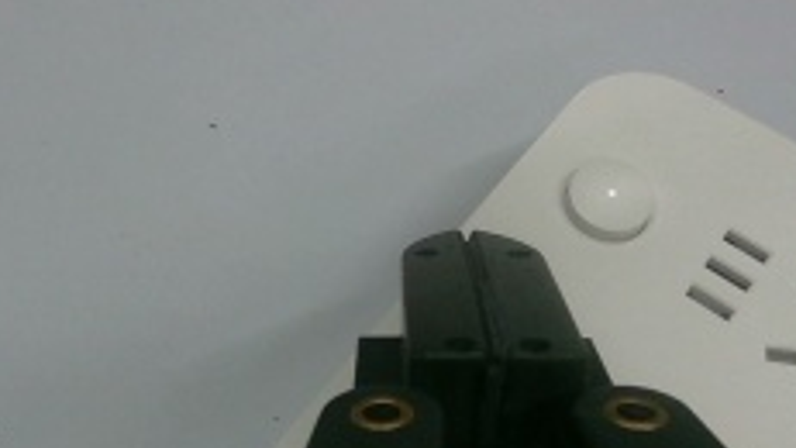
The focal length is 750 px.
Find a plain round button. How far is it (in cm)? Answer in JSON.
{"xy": [608, 187], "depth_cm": 12.7}
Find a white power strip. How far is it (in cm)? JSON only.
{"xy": [739, 263], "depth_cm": 12.2}
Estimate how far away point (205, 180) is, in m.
0.16
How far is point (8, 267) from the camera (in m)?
0.15
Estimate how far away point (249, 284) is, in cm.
15.2
